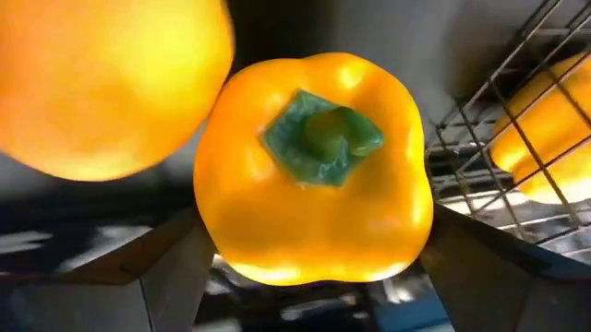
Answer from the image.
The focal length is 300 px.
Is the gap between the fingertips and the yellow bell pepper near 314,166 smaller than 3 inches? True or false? true
